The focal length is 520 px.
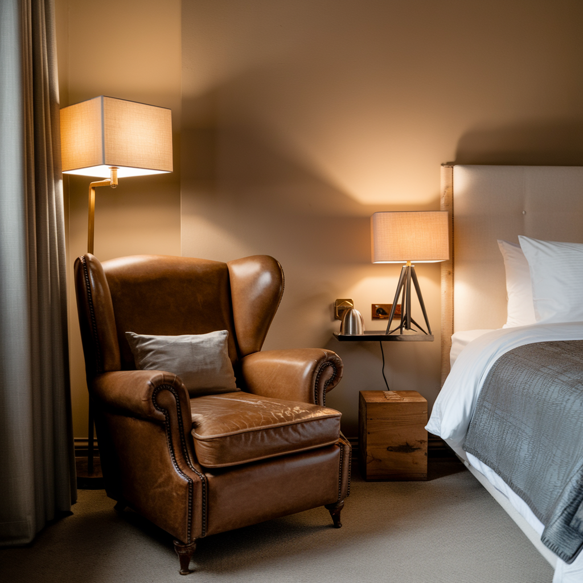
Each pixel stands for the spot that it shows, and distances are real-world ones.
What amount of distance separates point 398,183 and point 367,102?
1.60ft

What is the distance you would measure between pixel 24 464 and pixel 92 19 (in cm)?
234

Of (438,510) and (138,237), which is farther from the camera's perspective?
(138,237)

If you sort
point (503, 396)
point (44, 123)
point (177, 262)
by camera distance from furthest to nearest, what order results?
point (177, 262), point (44, 123), point (503, 396)

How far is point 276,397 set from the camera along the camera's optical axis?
2.18m

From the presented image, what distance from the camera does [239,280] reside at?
253 centimetres

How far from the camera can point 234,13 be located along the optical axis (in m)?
2.84

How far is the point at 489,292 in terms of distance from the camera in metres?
2.86

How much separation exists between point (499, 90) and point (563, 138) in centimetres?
48

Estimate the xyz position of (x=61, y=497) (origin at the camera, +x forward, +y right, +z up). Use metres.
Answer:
(2.10, -0.94, -0.84)

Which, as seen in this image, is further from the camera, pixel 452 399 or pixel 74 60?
pixel 74 60

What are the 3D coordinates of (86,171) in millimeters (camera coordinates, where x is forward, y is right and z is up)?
(2469, -982, 574)

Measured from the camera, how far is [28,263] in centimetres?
190

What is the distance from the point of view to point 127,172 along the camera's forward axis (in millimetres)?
2555

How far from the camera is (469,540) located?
1.92 m

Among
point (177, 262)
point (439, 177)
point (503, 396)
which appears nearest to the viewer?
point (503, 396)

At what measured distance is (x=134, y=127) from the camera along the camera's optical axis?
226cm

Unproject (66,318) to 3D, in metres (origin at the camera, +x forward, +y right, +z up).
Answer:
(2.21, -0.96, -0.12)

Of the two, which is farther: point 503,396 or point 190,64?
point 190,64

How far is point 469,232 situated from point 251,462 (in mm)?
1822

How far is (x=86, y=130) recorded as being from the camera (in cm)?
222

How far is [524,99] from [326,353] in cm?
201

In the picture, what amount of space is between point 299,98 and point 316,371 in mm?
1629
